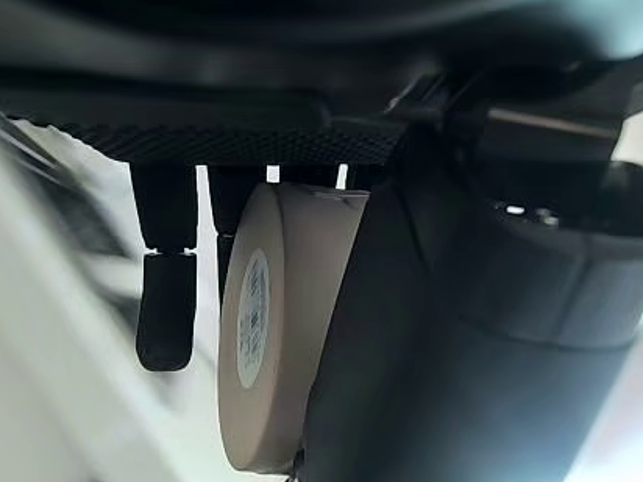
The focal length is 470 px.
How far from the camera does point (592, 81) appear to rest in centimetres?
5.5

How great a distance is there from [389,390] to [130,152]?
0.068m

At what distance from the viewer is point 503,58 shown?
0.053 metres

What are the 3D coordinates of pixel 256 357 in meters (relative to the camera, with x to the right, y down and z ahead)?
(-0.014, 0.026, 0.101)

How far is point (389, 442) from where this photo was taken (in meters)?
0.065

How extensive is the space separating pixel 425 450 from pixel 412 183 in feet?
0.115

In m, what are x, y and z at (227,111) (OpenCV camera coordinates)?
(-0.013, -0.017, 0.062)

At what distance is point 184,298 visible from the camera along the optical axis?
14.9 cm

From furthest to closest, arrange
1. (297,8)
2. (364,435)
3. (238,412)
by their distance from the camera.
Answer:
(238,412), (364,435), (297,8)

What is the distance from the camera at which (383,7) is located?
0.157 ft

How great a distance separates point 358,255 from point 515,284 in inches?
0.97

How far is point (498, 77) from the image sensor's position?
0.055 meters

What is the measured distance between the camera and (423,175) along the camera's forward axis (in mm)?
60

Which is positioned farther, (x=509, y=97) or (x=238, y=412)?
(x=238, y=412)

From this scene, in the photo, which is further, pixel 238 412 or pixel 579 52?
pixel 238 412

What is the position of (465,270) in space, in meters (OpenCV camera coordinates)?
(0.016, 0.003, 0.054)

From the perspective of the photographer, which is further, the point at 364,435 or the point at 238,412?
the point at 238,412

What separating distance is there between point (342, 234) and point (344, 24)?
4.9cm

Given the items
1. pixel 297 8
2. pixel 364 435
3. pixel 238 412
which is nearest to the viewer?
pixel 297 8

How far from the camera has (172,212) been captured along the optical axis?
14.4 cm

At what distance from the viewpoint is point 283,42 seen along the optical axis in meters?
0.051

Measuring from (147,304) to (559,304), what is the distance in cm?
12.4
